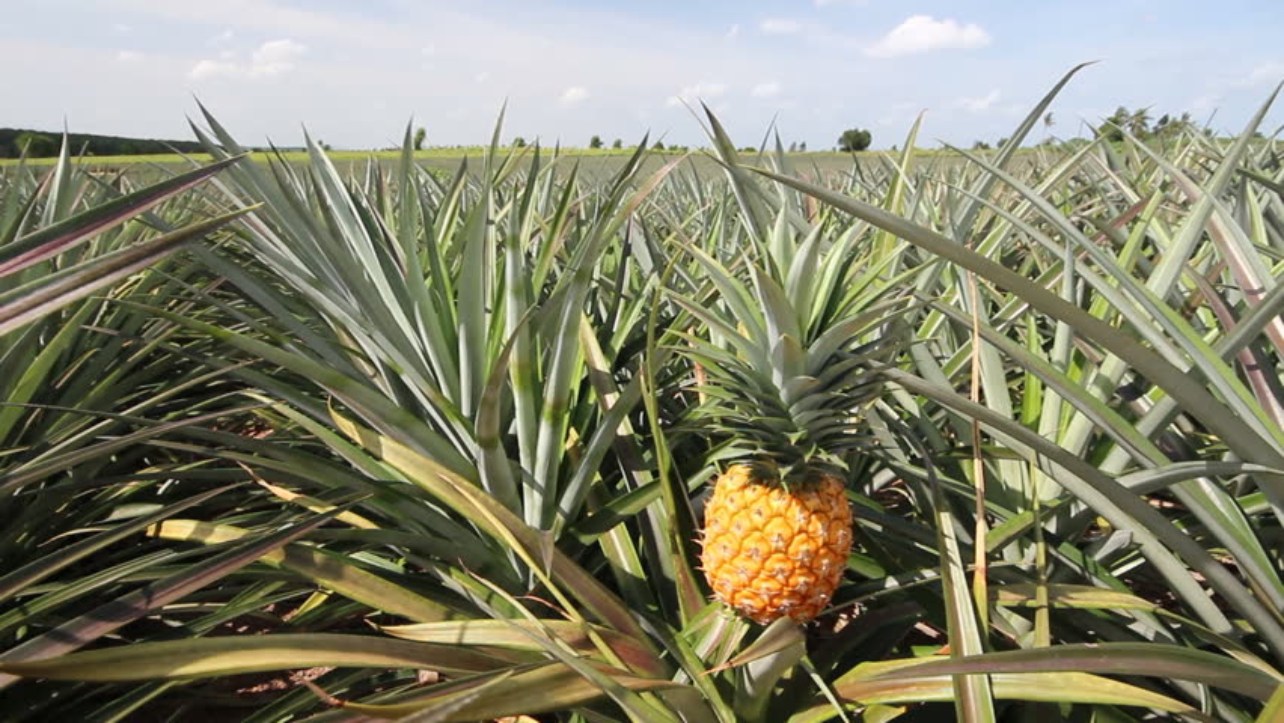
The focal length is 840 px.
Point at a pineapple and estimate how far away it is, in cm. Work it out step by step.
Pixel: (784, 420)
Endpoints: (769, 622), (802, 243)
Size in the image = sqrt((802 - 769)^2 + (622 - 243)^2) = 380 px
Physical size: about 32.0 cm
Distance from the camera = focal length * physical size / size in the image = 840 * 32.0 / 380 = 70.7 cm
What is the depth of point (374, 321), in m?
0.920
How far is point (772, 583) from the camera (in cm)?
68.3
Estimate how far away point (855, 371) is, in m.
0.741
